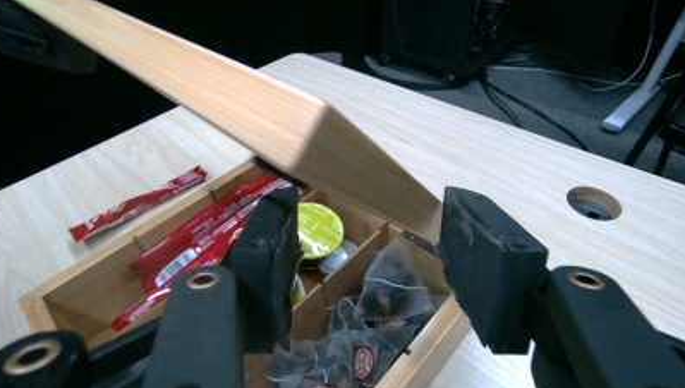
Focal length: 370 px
How far away does the spot at pixel [175, 187] sit from the point where this was shot in cm?
42.7 centimetres

How far away does the spot at pixel [533, 285] sit from the point where this was shot in cm?
7.1 centimetres

How far away does the spot at pixel [575, 21] sit from the point where this was shot in cm?
160.5 centimetres

How far away does the spot at pixel [139, 100] sit from the point where this was shot in cm?
113.5 centimetres

How far away does the spot at pixel [498, 266] sit from the point where this was shot in cm?
7.0 centimetres

How far away does the spot at pixel [620, 122] sit from the point where this was shot in cm?
150.2 centimetres

is the spot at pixel [234, 251] closer than 10 centimetres to the camera
Write 1 for yes and 0 for no.
1

Please determine how far apart the spot at pixel [175, 187] and the spot at pixel [234, 251] are. Answer in cm.
39.7 centimetres

